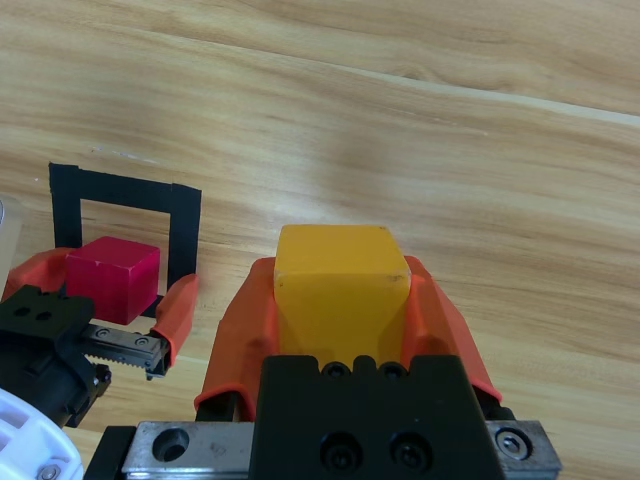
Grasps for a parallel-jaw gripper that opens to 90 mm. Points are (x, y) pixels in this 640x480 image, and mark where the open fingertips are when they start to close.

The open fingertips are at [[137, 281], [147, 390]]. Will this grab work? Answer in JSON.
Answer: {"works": true}

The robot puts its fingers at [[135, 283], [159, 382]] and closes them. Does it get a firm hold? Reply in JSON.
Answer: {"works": true}

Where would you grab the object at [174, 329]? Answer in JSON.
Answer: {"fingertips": [[148, 384], [157, 290]]}

